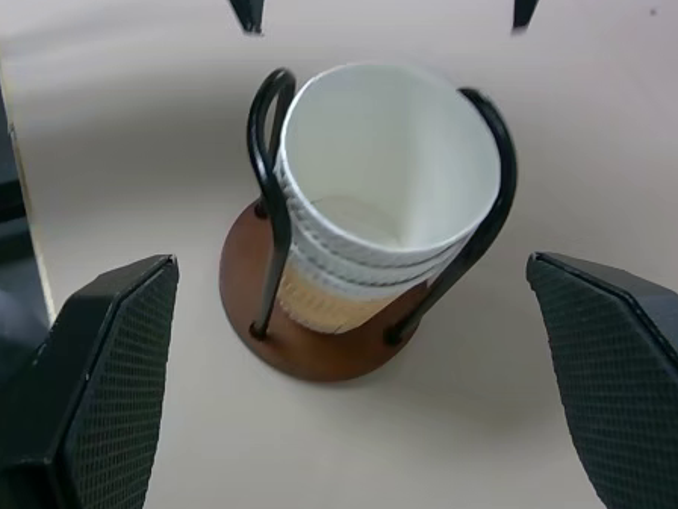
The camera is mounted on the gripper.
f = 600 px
Query: In three-dimensional space, how far apart are the paper cups at (x=377, y=193) and the surface at (x=144, y=184)? Report lengths in meters. Format: JSON
Result: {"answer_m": 0.133}
Query: In terms of depth, which comes first from the camera: the surface at (x=640, y=303) or the paper cups at (x=377, y=193)? Format: JSON
Result: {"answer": "surface at (x=640, y=303)"}
Query: The surface at (x=441, y=179) vs the surface at (x=144, y=184): is the first one farther from the camera? Format: JSON
Result: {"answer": false}
